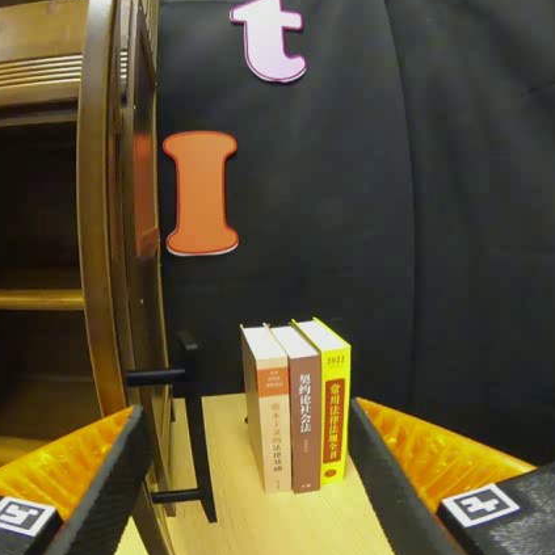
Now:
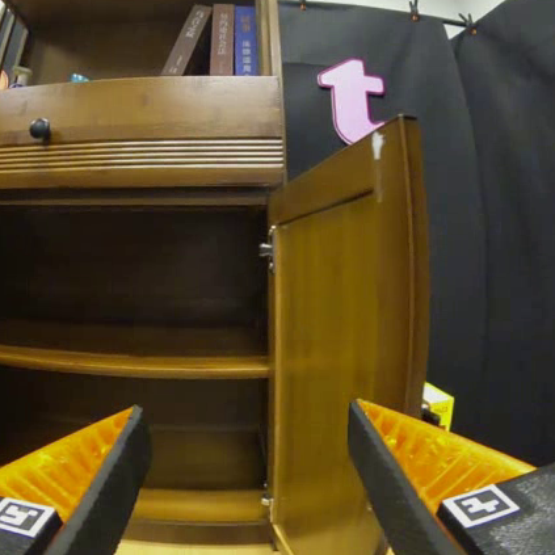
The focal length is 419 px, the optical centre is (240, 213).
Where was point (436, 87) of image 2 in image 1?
[361, 24]
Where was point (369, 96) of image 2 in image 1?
[285, 31]
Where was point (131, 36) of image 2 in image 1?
out of view
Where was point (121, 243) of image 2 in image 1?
[20, 187]
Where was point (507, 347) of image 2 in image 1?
[440, 295]
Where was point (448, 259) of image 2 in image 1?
[371, 200]
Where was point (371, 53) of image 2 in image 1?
out of view
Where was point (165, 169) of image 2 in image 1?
[8, 90]
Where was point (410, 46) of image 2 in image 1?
out of view
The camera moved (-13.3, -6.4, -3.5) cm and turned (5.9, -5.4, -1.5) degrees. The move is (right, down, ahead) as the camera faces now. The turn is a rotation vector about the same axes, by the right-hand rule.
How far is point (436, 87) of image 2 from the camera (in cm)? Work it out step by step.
In image 1: (361, 24)
Lens distortion: too large to triangulate
Depth ≈ 116.5 cm
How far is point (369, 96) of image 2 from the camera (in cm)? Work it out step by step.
In image 1: (285, 31)
Lens distortion: too large to triangulate
Depth ≈ 114.6 cm
